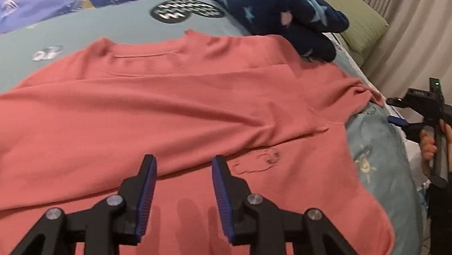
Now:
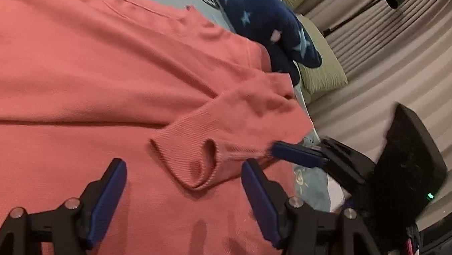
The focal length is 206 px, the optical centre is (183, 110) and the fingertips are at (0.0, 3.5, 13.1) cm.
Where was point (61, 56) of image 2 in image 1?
[73, 138]
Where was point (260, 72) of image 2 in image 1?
[284, 66]
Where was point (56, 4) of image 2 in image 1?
[56, 92]
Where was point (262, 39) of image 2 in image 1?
[275, 28]
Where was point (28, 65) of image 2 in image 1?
[49, 155]
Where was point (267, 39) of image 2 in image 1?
[280, 26]
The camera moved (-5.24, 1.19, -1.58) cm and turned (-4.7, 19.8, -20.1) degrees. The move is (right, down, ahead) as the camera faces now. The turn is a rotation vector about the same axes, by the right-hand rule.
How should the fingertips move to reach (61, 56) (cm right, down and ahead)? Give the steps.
In image 1: (73, 138)
Lens distortion: significant, but it mostly cancels in the depth
With the camera's turn undone = (73, 138) rotated by (4.7, -19.8, 20.1) degrees = (-45, 60)
Shift in x = -45 − 61 = -106 px
Pixels from centre = -45 − 183 = -228 px
Depth = (focal length × move right − pixels from centre × move ahead) ÷ shift = (206 × (-5.24) − (-228) × (-1.58)) ÷ (-106) = (-1079.44 − 360.24) ÷ (-106) = -1439.68 ÷ (-106) = 13.6 cm
Right of the camera ≈ -9.4 cm
Down from the camera ≈ -4.2 cm
Offset = (right, down, depth) − fingertips = (-9.4, -4.2, 13.6) − (0.0, 3.5, 13.1) = (-9.4, -7.7, 0.5) cm
Between the fingers? no
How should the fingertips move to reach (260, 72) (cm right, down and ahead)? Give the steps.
In image 1: (284, 66)
Lens distortion: too large to triangulate
Estimated depth ≈ 27.1 cm
Right of the camera ≈ 10.8 cm
Down from the camera ≈ -5.3 cm
Offset = (right, down, depth) − fingertips = (10.8, -5.3, 27.1) − (0.0, 3.5, 13.1) = (10.8, -8.8, 14.0) cm
Between the fingers? no
